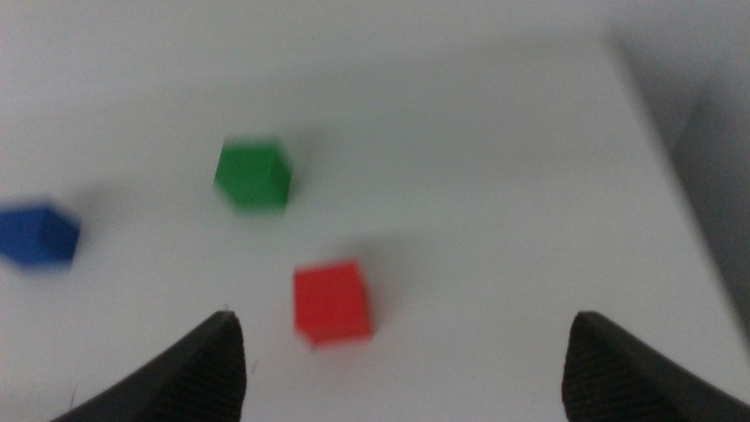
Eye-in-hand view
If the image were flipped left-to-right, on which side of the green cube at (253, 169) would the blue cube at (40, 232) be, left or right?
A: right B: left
A: right
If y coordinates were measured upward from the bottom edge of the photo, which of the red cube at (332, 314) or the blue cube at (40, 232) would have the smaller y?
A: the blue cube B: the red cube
B: the red cube
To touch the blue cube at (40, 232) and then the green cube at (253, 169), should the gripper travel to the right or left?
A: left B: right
B: right
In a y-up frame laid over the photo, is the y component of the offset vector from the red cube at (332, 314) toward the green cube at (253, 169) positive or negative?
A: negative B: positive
B: positive
